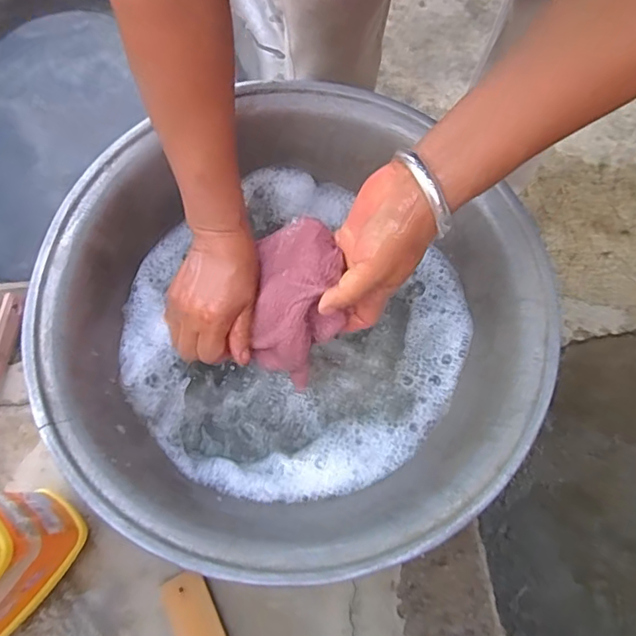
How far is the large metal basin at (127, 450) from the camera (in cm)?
45.3
